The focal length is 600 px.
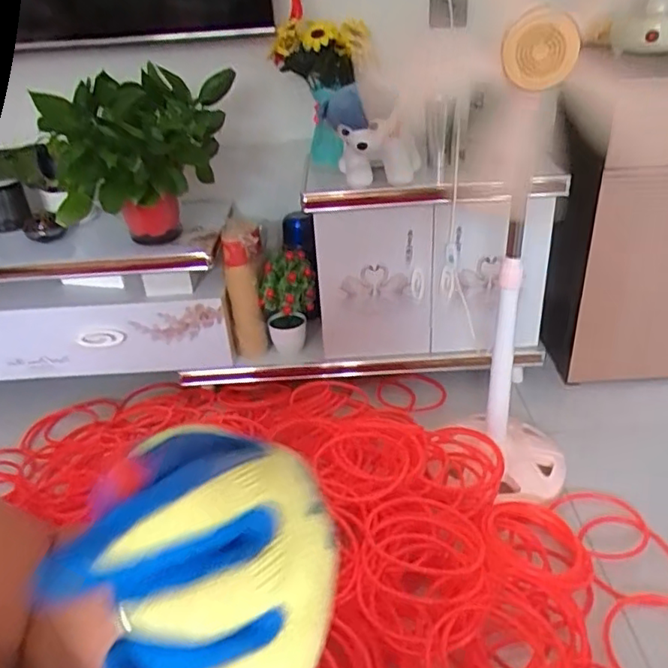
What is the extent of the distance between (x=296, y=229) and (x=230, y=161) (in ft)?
0.711

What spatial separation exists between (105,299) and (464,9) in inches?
38.86

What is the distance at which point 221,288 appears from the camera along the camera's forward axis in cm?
132.7

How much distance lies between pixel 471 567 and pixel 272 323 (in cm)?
72.2

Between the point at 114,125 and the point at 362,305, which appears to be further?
the point at 362,305

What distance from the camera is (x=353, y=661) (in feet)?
2.615

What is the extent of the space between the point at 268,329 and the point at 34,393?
0.589m

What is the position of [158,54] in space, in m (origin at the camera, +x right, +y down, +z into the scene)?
(-0.393, -0.627, 1.343)

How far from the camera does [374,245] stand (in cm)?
123.5

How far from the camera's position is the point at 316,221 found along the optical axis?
4.084 ft

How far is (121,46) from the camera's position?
4.373ft

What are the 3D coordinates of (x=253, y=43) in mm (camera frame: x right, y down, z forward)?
(-170, -613, 1263)

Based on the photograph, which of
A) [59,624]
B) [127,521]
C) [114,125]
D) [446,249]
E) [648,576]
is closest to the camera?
[127,521]

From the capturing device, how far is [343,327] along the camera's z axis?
1369mm

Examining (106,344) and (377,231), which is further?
(106,344)

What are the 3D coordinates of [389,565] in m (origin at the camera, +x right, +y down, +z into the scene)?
(0.081, 0.336, 0.870)

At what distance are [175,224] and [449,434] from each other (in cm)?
72.4

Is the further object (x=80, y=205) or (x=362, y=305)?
(x=362, y=305)

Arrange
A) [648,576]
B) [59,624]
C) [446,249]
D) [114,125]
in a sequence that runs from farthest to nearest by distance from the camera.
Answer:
1. [446,249]
2. [114,125]
3. [648,576]
4. [59,624]

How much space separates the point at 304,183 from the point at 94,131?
1.411 feet

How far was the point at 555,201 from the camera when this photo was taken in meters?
1.201

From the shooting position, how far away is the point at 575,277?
1388 millimetres

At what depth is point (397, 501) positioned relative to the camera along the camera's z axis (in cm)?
99.8
